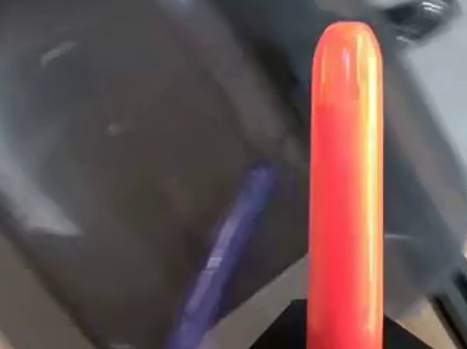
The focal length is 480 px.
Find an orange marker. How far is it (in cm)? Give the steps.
Pixel: (343, 296)
Endpoints: (310, 263), (382, 263)
Size in pixels = 382 - 310 = 72 px
Real size ~ 1.2 cm
Depth = focal length * real size / size in pixels = 480 * 1.2 / 72 = 8.0 cm
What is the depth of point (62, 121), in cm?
18.3
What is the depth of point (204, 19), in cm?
19.7
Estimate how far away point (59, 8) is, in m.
0.179
